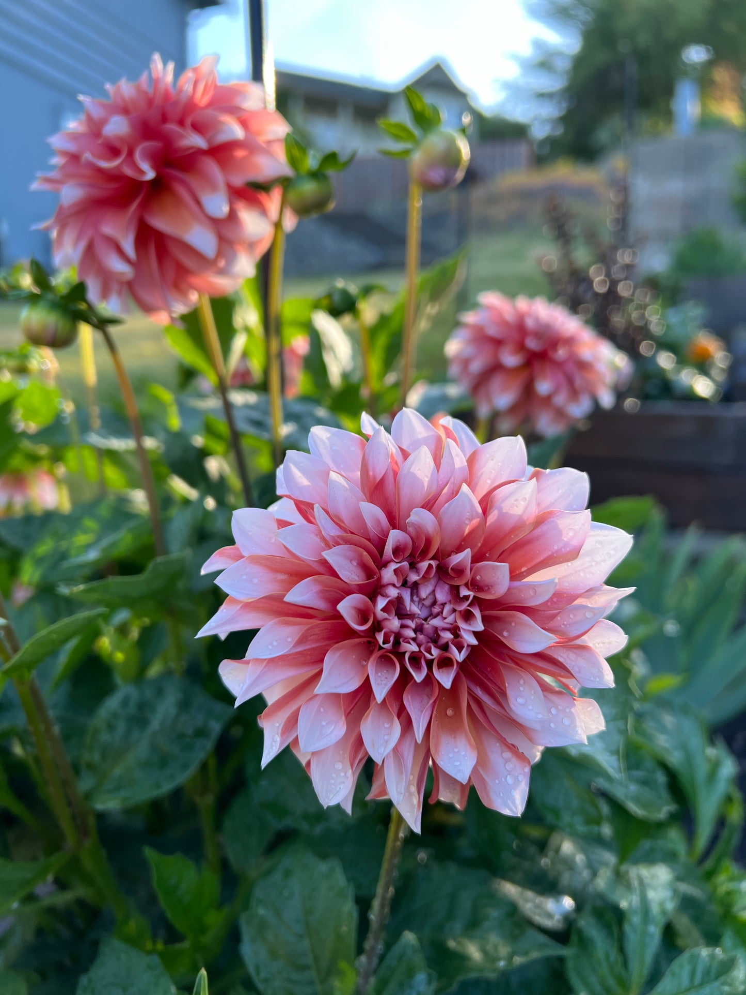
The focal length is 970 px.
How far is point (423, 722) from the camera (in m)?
0.273
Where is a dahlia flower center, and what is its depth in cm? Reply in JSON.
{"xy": [425, 616], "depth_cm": 28.8}
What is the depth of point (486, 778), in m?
0.281
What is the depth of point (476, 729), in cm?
28.8
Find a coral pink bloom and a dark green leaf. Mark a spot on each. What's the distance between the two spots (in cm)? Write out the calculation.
Coral pink bloom: pixel (422, 612), depth: about 28.8 cm
Dark green leaf: pixel (149, 741), depth: about 39.6 cm
Difference in the image plane: about 12.4 cm
Depth difference = 39.6 - 28.8 = 10.8 cm
Straight-line distance = sqrt(difference in the image plane^2 + depth difference^2) = sqrt(12.4^2 + 10.8^2) = 16.4 cm
